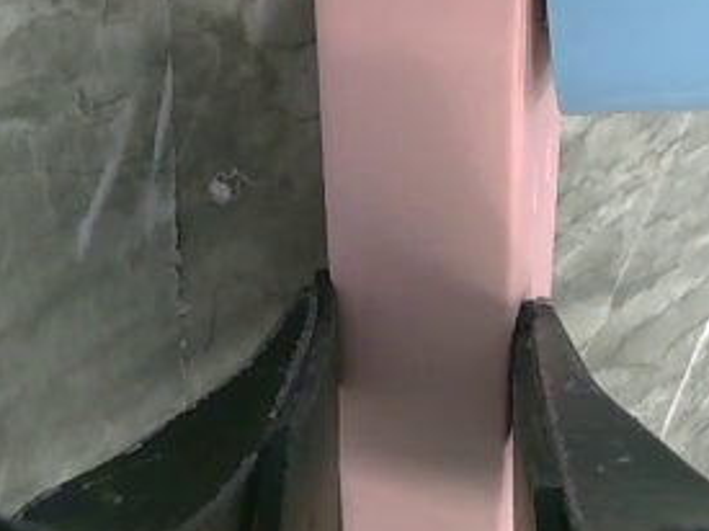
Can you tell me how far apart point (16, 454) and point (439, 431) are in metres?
0.065

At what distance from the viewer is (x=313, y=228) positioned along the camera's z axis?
172 mm

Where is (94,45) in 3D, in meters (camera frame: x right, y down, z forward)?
(-0.035, -0.030, 0.141)

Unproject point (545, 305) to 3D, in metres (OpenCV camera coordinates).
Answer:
(0.026, 0.005, 0.138)

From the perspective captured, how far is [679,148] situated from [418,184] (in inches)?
4.17

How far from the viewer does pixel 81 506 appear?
78 mm

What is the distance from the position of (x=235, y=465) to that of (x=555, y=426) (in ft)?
0.097

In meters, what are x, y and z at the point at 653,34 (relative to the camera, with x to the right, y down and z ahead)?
(0.035, -0.027, 0.113)

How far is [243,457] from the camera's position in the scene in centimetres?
9.0

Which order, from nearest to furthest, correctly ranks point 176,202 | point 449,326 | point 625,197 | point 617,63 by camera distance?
point 617,63, point 449,326, point 176,202, point 625,197

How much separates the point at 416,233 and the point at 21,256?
5.7cm

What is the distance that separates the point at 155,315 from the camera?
164 millimetres

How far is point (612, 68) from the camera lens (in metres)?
0.116

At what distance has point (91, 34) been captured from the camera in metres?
0.140

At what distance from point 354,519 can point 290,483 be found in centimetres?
7.0

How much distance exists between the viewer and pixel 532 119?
0.130m

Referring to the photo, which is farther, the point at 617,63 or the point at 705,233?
the point at 705,233

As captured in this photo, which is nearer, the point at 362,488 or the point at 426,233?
the point at 426,233

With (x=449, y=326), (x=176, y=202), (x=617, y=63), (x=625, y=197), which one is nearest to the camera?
(x=617, y=63)

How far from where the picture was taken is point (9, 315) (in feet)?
0.497

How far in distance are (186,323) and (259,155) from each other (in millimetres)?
30

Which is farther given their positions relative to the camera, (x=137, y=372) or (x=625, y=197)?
(x=625, y=197)

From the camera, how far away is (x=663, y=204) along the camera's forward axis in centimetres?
21.7
